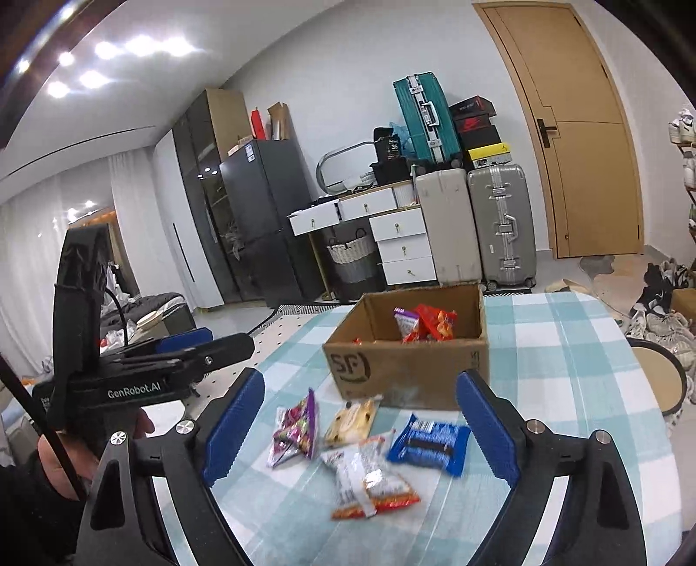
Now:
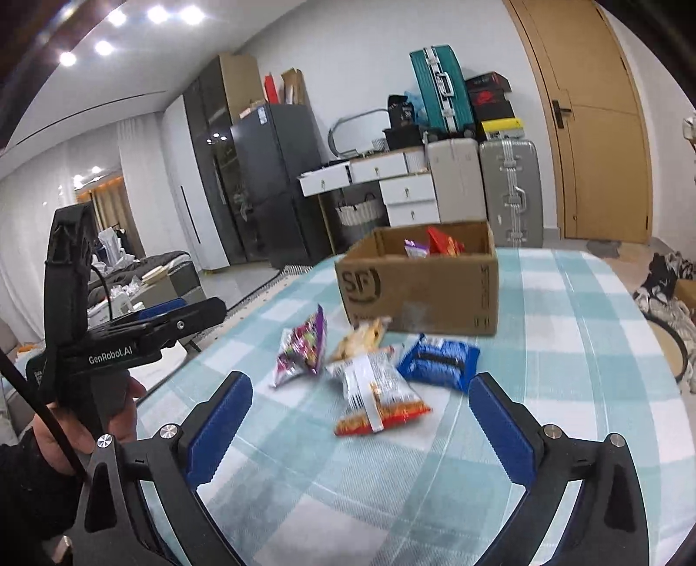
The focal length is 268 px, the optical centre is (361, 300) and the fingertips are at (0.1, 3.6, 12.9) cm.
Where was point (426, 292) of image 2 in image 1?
[415, 375]
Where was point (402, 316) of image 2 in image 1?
[393, 395]
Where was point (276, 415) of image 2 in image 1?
[276, 494]
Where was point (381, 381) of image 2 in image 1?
[371, 475]
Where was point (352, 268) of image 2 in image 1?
[340, 352]
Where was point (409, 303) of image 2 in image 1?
[399, 384]
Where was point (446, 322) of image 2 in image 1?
[437, 399]
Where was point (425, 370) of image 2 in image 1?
[415, 457]
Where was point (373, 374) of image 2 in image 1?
[364, 469]
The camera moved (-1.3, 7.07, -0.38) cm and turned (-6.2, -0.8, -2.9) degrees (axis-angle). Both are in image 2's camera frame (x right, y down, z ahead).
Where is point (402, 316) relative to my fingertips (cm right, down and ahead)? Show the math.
Match in image 1: (393, 395)
Lens distortion: too large to triangulate
Depth ≈ 36.0 cm
Right of the camera = (x - centre x) × depth / focal length = (402 - 361) × 36.0 / 268 = 5.5 cm
Down from the camera = (y - centre y) × depth / focal length = (316 - 300) × 36.0 / 268 = 2.1 cm
From the fingertips = (right, down, depth) - fingertips = (5.5, 2.1, 36.0) - (0.1, 3.6, 12.9) = (5.4, -1.5, 23.1) cm
Between the fingers? no
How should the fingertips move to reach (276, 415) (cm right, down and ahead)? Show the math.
Match in image 1: (276, 494)
Lens distortion: too large to triangulate
Depth ≈ 29.3 cm
Right of the camera ≈ -10.3 cm
Down from the camera ≈ 14.0 cm
From the fingertips = (right, down, depth) - fingertips = (-10.3, 14.0, 29.3) - (0.1, 3.6, 12.9) = (-10.4, 10.4, 16.4) cm
Between the fingers? no
